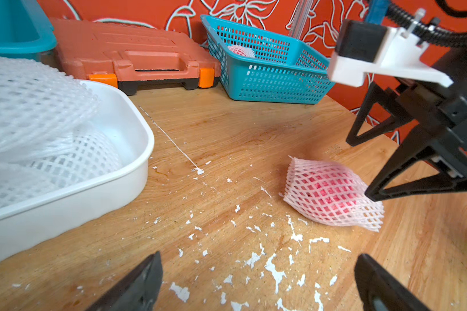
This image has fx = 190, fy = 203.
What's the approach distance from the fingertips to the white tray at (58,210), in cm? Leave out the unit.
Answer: 5
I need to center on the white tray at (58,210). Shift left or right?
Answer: left
